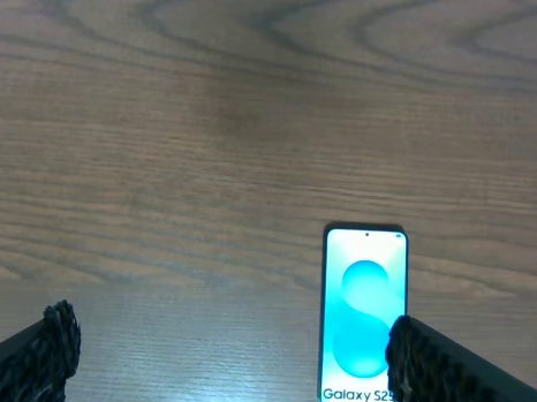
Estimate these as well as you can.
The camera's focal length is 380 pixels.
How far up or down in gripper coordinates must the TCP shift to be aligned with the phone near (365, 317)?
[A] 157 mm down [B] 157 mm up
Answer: [A] 157 mm down
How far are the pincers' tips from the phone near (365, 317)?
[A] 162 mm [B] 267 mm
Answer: [B] 267 mm
